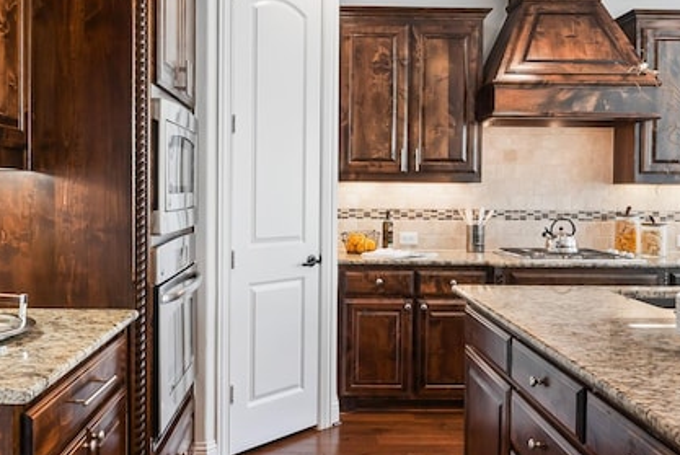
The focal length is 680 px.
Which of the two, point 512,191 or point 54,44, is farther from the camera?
point 512,191

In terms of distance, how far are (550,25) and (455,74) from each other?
0.64 m

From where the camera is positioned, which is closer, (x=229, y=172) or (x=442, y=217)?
(x=229, y=172)

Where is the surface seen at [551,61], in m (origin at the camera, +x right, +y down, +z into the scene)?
(1.29, -1.02, 4.18)

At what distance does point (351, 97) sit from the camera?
4.24 metres

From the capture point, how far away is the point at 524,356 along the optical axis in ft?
6.84

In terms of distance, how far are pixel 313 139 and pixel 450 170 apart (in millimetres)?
1173

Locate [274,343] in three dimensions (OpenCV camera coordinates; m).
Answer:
(-0.33, 0.59, 3.46)

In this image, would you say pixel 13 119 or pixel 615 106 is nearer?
pixel 13 119

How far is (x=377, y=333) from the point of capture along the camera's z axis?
4058 millimetres

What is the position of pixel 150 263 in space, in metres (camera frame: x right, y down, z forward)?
(-0.64, 0.12, 2.29)

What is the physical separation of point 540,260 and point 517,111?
2.94ft

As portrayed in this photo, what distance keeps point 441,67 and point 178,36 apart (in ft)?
6.90

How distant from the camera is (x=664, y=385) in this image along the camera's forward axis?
4.77 ft

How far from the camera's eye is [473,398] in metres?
2.69

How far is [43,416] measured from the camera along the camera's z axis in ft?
4.77

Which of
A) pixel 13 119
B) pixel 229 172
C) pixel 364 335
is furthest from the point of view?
pixel 364 335

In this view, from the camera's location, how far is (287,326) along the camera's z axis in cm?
353

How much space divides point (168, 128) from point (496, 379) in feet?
4.78

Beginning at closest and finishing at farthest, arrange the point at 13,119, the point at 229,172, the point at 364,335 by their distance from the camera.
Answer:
the point at 13,119 < the point at 229,172 < the point at 364,335

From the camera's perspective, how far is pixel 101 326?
1.96m

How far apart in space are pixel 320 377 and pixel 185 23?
1986 millimetres

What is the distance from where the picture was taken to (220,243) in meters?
3.14
